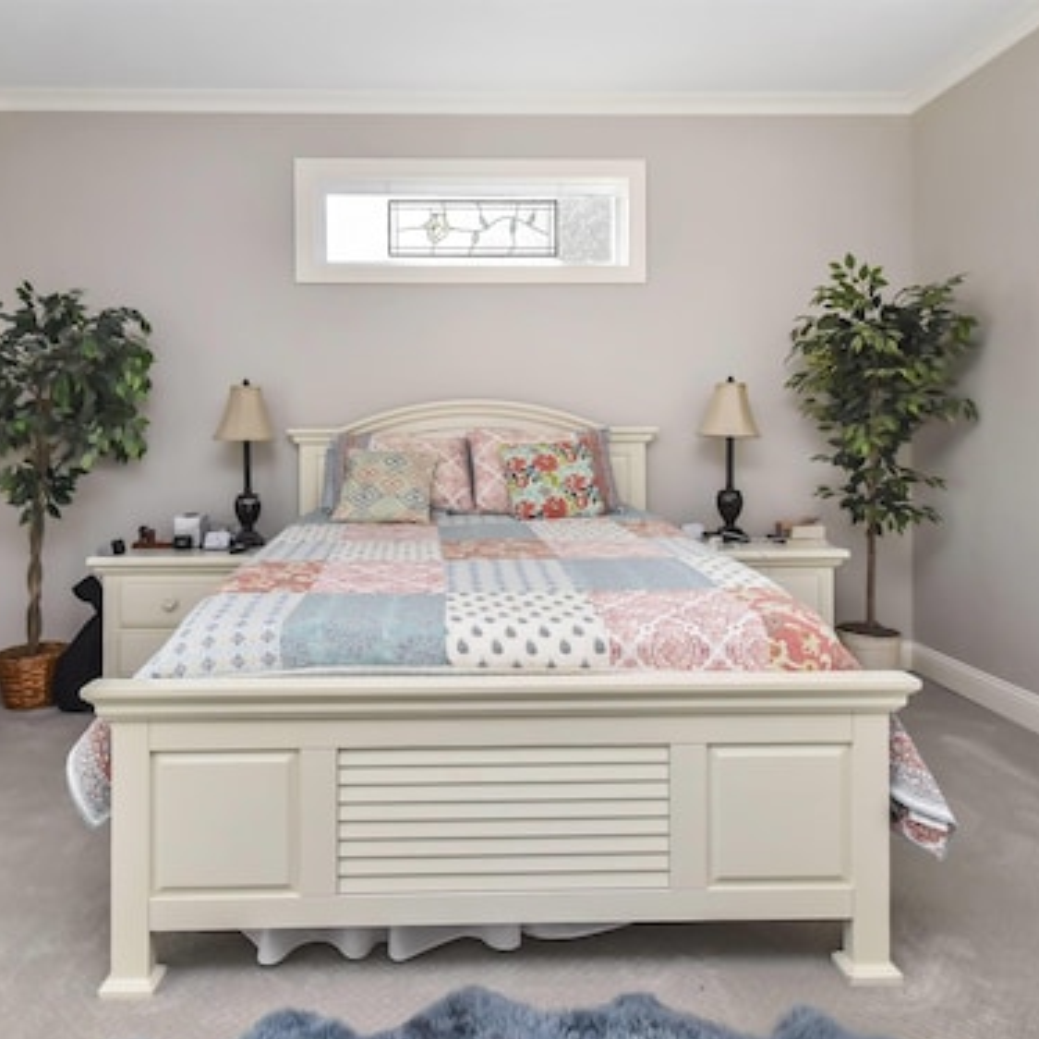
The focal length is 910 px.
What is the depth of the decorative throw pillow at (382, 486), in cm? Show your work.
Edges: (340, 485), (432, 485)
Real size ≈ 34.4 cm
Size in the image = 432 - 340 = 92 px
Depth = focal length · real size / size in the image = 910 · 34.4 / 92 = 340.3 cm
